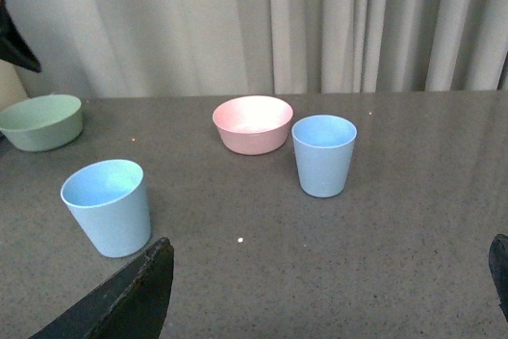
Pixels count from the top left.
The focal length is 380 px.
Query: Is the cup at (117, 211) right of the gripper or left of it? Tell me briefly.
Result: Easy: left.
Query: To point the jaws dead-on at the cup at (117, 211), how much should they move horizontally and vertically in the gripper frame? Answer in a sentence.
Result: Go 7.1 in left and 6.0 in down.
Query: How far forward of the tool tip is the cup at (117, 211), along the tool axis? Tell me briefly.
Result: 8.3 in from the fingertips.
